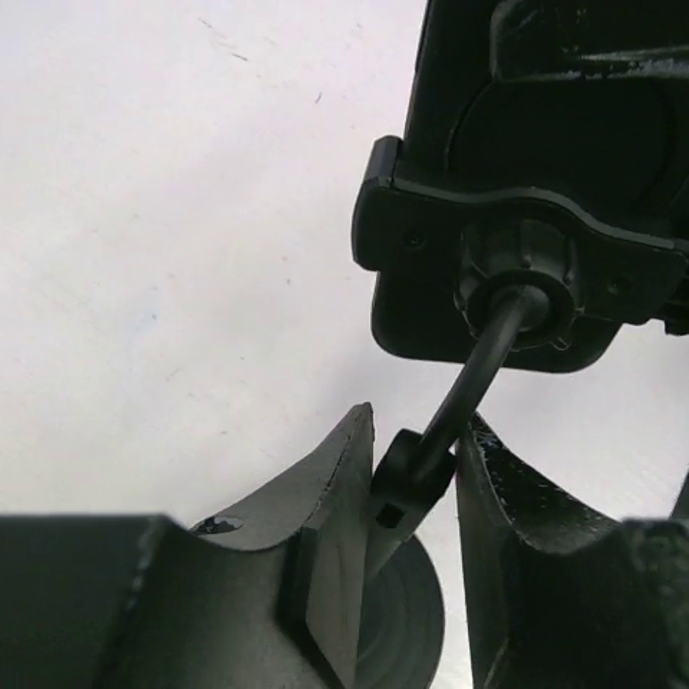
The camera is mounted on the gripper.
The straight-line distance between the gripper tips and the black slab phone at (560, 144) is 7.6 cm.
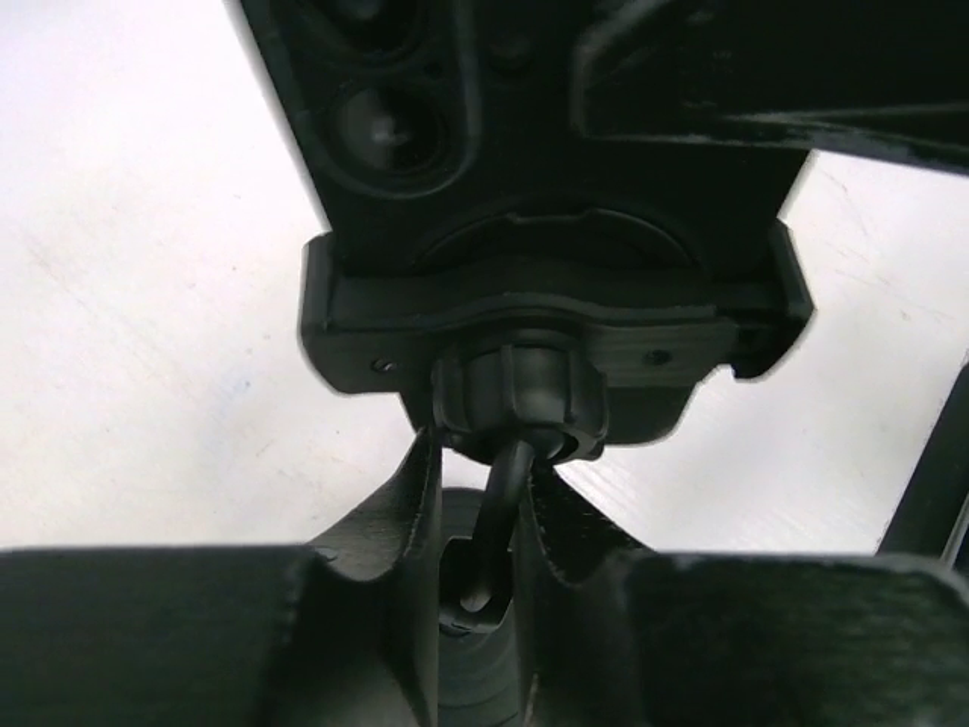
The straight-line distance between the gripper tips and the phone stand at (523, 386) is 5.0 cm.
